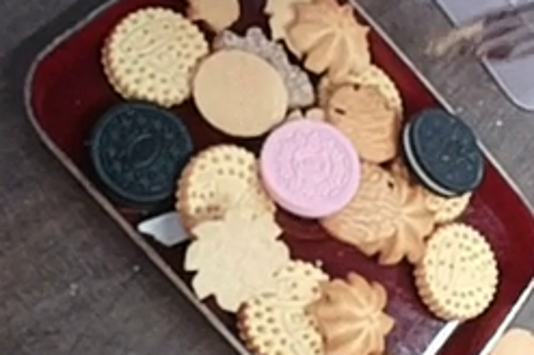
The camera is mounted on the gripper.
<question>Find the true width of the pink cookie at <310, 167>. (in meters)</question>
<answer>My estimate is 0.045 m.</answer>
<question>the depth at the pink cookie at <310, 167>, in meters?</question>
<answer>I'd estimate 0.314 m.</answer>
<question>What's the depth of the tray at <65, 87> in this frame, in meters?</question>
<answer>Around 0.315 m.</answer>
